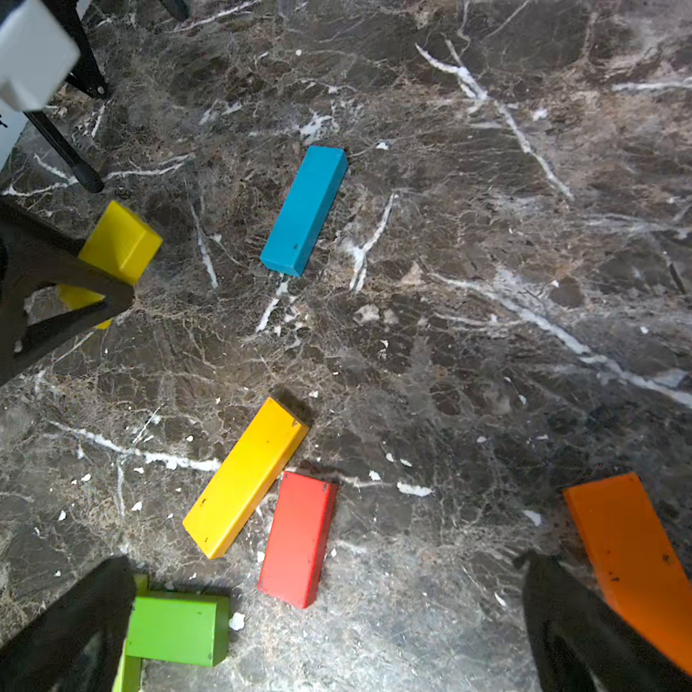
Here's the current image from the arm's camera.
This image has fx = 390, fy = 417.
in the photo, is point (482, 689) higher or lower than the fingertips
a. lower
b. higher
a
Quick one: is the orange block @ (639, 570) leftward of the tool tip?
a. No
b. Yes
a
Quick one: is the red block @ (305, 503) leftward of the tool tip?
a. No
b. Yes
b
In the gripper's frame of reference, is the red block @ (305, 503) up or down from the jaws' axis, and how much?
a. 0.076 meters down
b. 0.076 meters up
a
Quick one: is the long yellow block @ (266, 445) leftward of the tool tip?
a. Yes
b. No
a
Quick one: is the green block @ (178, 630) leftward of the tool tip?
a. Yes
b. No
a
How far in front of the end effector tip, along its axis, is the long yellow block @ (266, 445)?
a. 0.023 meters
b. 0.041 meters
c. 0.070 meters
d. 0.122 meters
d
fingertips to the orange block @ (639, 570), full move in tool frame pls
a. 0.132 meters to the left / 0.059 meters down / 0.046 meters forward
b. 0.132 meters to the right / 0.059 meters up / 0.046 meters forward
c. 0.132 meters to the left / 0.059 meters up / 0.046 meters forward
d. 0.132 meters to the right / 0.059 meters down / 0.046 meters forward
d
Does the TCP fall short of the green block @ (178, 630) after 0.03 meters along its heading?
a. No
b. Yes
b
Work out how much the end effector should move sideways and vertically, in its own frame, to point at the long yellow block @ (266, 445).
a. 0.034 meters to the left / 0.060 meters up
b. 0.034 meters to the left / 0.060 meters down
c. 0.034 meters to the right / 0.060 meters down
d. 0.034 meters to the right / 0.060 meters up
b
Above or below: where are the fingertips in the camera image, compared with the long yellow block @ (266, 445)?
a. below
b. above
a
